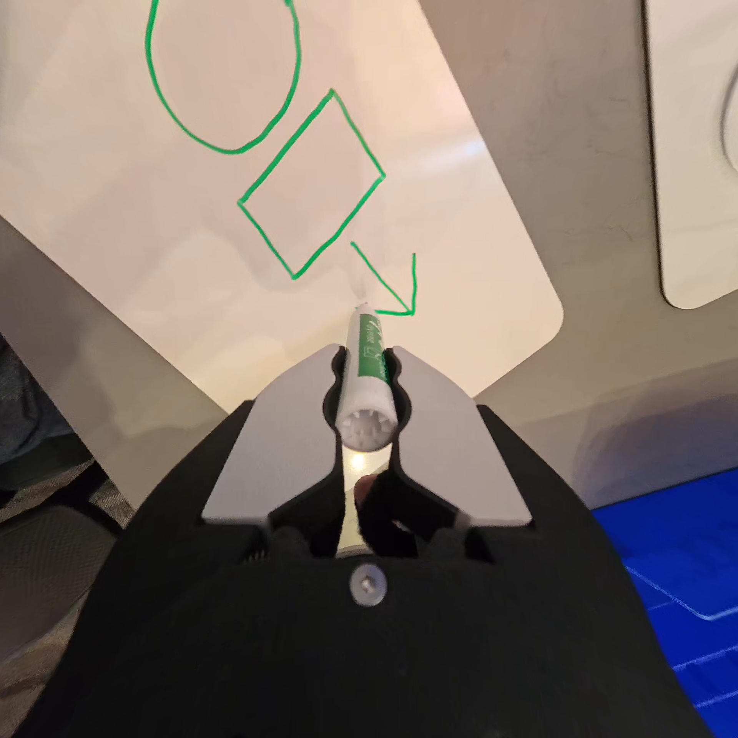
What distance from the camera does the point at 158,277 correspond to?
0.177 meters

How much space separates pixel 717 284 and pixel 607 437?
140mm

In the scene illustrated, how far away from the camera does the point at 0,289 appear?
0.168 m

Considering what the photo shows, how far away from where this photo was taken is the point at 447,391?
0.100m

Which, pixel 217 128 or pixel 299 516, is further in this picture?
pixel 217 128

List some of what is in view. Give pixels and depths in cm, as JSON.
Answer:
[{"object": "square", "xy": [311, 184], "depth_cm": 17.3}, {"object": "marker", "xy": [367, 368], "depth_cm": 10.6}, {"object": "whiteboard", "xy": [459, 280], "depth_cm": 20.5}, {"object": "arrow", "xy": [386, 285], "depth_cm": 19.8}, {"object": "circle", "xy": [223, 76], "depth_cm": 15.2}, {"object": "grey table", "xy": [559, 140], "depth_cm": 18.6}]

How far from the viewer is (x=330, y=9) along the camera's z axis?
0.492ft

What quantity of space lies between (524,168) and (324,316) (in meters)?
0.152

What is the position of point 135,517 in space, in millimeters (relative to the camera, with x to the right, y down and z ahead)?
(-47, 30, 62)

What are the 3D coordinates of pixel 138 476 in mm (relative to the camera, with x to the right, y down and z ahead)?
(-161, 75, 216)

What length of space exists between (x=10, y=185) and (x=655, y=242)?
0.386 meters

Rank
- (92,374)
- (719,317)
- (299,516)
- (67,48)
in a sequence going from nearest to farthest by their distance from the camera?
(299,516) → (67,48) → (92,374) → (719,317)

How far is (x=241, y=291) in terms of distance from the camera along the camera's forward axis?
18.6 centimetres

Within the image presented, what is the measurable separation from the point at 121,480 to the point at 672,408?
44.5cm

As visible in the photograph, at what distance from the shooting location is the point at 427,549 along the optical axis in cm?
5.8

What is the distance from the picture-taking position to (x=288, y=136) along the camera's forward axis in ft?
0.539

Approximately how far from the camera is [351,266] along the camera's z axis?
191mm

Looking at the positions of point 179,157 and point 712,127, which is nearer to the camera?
point 179,157
